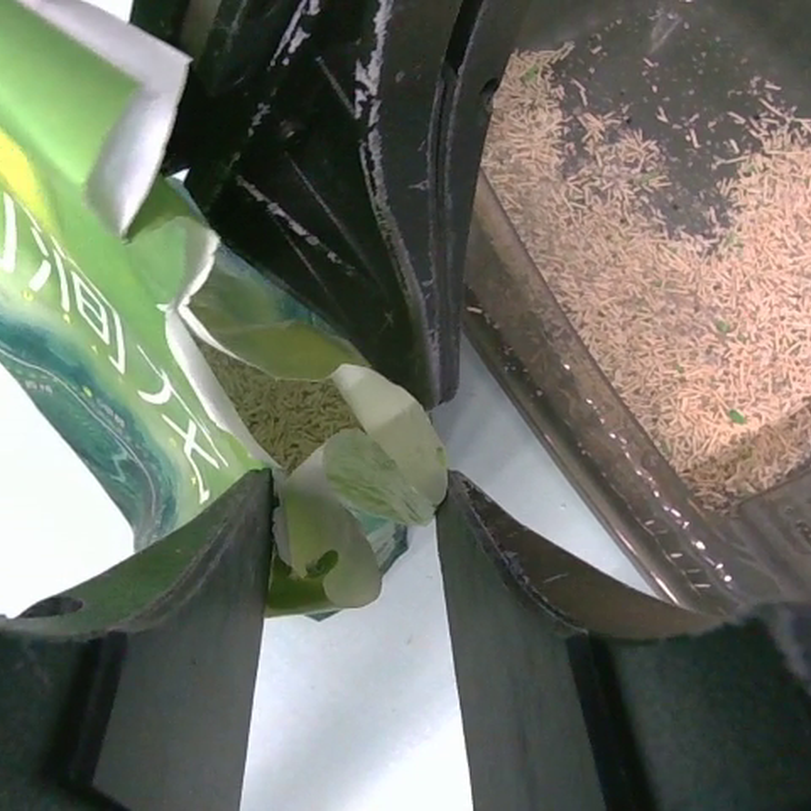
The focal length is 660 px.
Quick one: depth of the litter box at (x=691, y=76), in inches? -> 14.8 inches
is the litter box more right than the gripper fingers -> yes
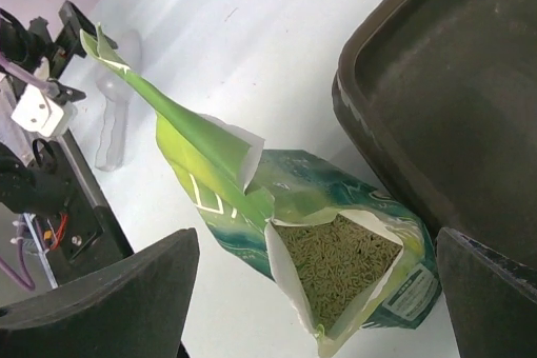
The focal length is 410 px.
Quick one: depth of the green bag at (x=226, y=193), in inches? -> 10.3 inches
is the green bag more right than the gripper fingers -> no
